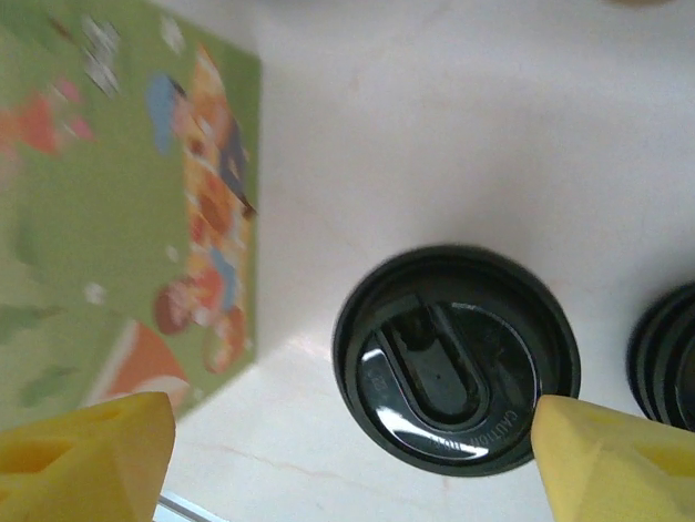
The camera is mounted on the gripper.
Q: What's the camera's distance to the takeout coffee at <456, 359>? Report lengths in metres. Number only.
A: 0.146
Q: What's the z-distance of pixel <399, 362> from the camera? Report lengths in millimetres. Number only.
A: 152
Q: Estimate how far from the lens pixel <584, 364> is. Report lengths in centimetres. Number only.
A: 24.7
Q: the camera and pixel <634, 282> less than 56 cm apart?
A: Yes
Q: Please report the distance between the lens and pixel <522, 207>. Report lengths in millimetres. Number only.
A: 243
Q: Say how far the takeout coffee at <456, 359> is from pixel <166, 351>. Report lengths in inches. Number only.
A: 5.7
